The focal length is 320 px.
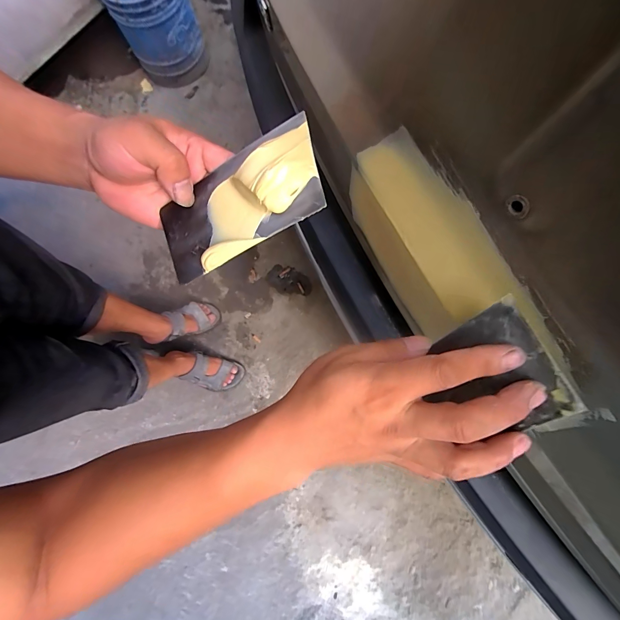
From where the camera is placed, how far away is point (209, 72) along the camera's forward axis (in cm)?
126.7

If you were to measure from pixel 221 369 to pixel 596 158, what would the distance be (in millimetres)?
987

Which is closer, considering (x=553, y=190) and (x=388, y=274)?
(x=553, y=190)

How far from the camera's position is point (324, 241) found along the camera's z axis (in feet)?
1.422

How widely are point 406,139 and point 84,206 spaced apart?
126.9 centimetres

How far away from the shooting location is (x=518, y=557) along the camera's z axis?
37.1 centimetres

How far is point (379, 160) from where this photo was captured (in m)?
0.251

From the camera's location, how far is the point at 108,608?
86.0 centimetres

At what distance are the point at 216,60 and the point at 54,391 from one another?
133.6 cm

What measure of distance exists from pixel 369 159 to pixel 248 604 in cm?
119.7

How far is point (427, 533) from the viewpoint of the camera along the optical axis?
97.1cm

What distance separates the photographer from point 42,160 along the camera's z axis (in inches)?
10.26

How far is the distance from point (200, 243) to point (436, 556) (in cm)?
116.4

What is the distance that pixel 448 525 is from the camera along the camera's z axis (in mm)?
965

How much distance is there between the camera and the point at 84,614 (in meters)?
0.865

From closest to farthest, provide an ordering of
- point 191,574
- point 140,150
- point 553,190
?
1. point 553,190
2. point 140,150
3. point 191,574

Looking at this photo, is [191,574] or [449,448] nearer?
[449,448]

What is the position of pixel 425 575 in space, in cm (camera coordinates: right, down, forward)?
(34.2, 78.8, 95.9)

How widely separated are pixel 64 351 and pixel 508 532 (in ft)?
2.274

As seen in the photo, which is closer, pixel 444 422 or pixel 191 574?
pixel 444 422

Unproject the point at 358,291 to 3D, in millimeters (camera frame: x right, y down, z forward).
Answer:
(64, -24, 426)

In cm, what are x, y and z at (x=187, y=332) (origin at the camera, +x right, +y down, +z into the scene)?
(-38.2, 6.9, 101.0)

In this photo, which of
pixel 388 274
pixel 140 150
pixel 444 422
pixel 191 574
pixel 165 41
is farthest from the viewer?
pixel 165 41
